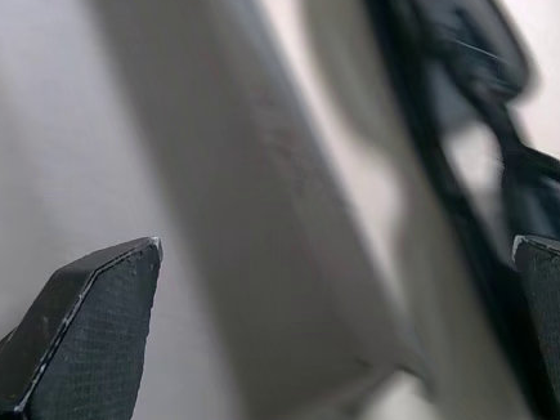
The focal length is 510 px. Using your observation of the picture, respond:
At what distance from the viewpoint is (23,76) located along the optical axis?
0.393 feet

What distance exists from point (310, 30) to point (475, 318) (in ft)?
0.295

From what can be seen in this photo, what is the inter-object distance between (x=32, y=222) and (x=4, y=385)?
0.060 meters

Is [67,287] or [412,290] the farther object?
[412,290]

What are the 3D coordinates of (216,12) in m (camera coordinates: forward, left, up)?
(0.139, 0.017, 0.054)

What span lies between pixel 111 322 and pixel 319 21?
0.342ft

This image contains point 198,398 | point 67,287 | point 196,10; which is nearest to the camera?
point 67,287

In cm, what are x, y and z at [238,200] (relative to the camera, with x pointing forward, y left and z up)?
(12.5, 1.0, 0.2)

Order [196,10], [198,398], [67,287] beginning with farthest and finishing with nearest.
[196,10], [198,398], [67,287]

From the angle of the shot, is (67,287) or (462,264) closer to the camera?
(67,287)

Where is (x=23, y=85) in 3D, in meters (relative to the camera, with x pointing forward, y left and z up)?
(0.119, 0.059, 0.029)

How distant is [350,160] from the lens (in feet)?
0.446

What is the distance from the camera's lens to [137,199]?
11.6cm

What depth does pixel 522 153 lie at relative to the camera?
0.128 m

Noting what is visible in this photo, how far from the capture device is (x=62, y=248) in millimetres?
111

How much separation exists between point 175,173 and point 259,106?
30 millimetres

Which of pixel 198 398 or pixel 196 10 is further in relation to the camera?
pixel 196 10

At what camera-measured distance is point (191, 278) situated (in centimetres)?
11.4

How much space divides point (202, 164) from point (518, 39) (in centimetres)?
10.4

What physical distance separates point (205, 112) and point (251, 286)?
1.79 inches

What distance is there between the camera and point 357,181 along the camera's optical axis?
0.442ft

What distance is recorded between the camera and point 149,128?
12.1 cm

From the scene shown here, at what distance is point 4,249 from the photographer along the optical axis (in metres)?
0.109
